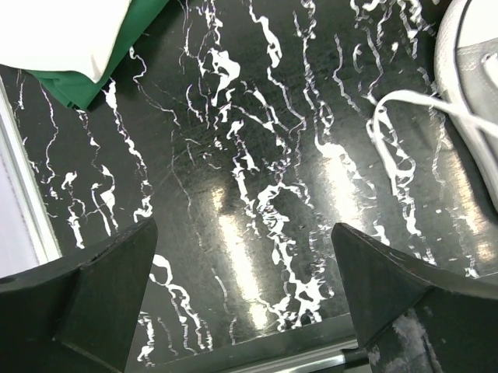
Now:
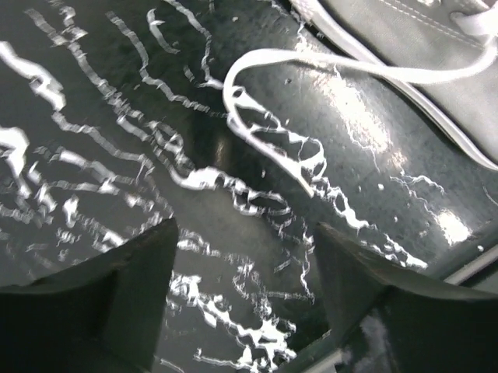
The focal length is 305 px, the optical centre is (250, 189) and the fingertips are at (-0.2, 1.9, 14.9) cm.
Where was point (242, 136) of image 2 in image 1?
[371, 136]
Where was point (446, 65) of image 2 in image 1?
out of view
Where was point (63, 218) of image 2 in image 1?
[226, 131]
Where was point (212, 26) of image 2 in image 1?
[386, 69]
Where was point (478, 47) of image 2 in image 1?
out of view
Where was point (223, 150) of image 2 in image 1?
[354, 139]
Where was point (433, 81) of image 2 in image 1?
out of view
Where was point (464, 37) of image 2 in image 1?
out of view
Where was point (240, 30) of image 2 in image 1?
[400, 79]
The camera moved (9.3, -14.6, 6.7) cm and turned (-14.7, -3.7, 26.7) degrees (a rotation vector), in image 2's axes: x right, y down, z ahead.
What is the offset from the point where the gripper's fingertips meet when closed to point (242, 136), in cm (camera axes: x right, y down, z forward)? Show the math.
Same point in image 1: (371, 136)
Lens distortion: small
Without the rotation = (371, 136) rotated by (14.7, 3.7, -26.7) degrees = (347, -13)
Parallax in y = -13 − 136 = -149 px
Pixels from centre = -13 − 189 = -202 px
Depth = (focal length × move down − pixels from centre × move ahead) ÷ parallax = (305 × (-14.6) − (-202) × 6.7) ÷ (-149) = (-4453 − (-1353.4)) ÷ (-149) = -3099.6 ÷ (-149) = 20.8 cm
Right of the camera = (x − centre x) × depth ÷ focal length = (242 − 250) × 20.8 ÷ 305 = -0.5 cm
Down from the camera = (y − centre y) × depth ÷ focal length = (136 − 189) × 20.8 ÷ 305 = -3.6 cm
Offset = (right, down, depth) − fingertips = (-0.5, -3.6, 20.8) − (-0.2, 1.9, 14.9) = (-0.3, -5.5, 5.9) cm
Would closing now pinch that exact spot? no
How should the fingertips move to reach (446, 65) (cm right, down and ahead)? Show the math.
Same point in image 1: out of view, so can't triangulate
Depth ≈ 16.0 cm
Right of the camera ≈ 10.5 cm
Down from the camera ≈ -6.6 cm
Offset = (right, down, depth) − fingertips = (10.5, -6.6, 16.0) − (-0.2, 1.9, 14.9) = (10.7, -8.5, 1.1) cm
Would closing now pinch that exact spot? no
